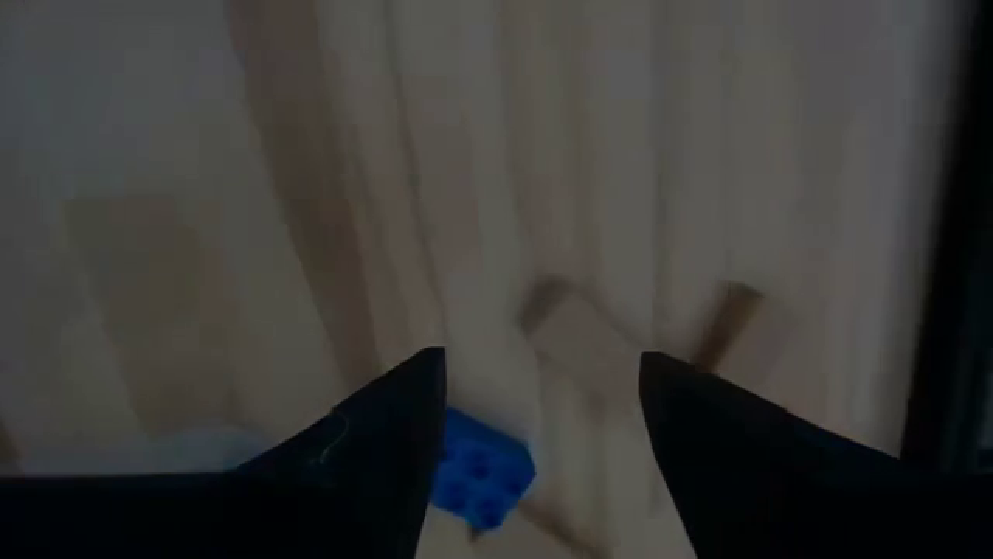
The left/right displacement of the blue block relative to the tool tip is 1.7 cm to the left.
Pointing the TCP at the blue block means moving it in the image down.
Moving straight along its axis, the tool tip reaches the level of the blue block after 6.2 cm.
